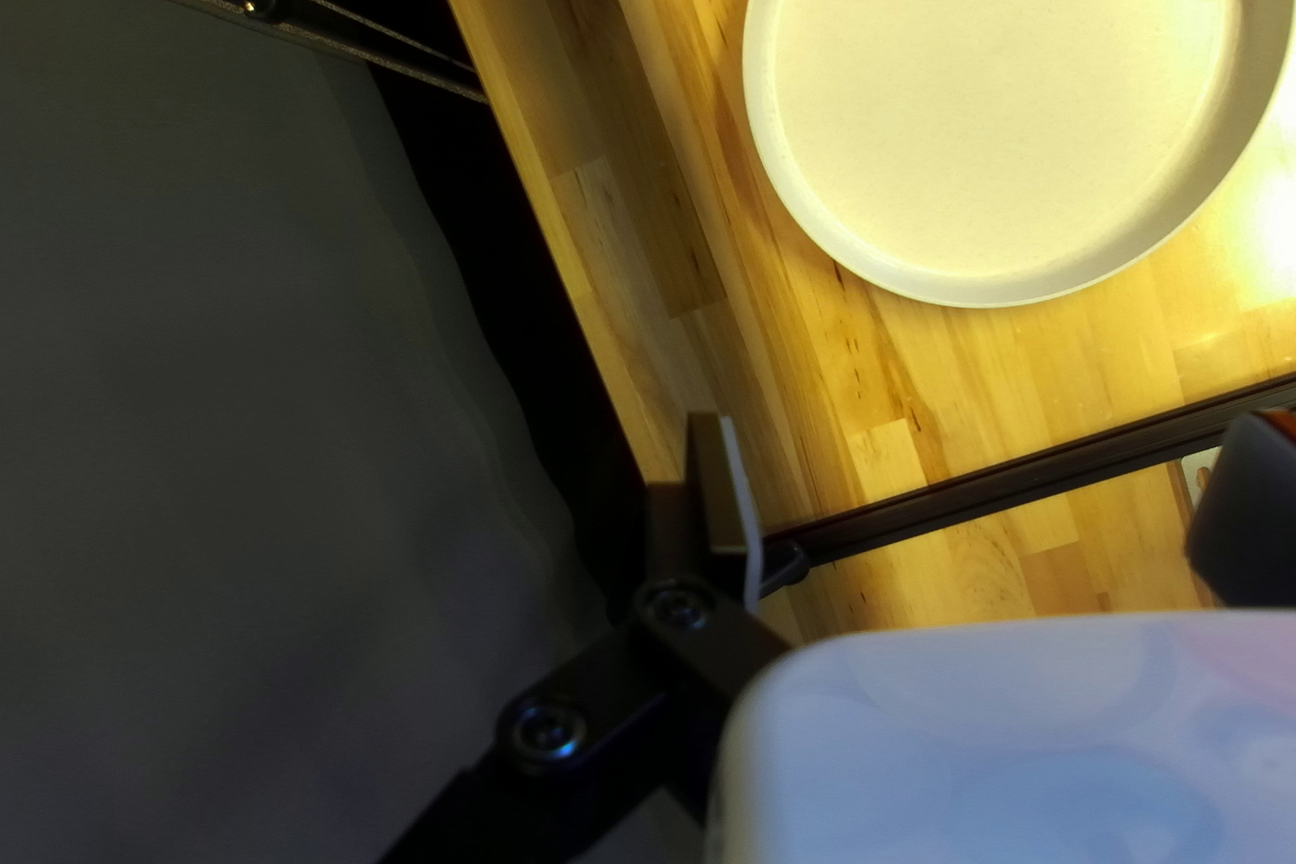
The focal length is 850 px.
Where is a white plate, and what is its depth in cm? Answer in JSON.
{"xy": [982, 286], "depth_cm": 44.8}
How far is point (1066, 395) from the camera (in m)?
0.468
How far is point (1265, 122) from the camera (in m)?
0.415
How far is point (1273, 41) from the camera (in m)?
0.393
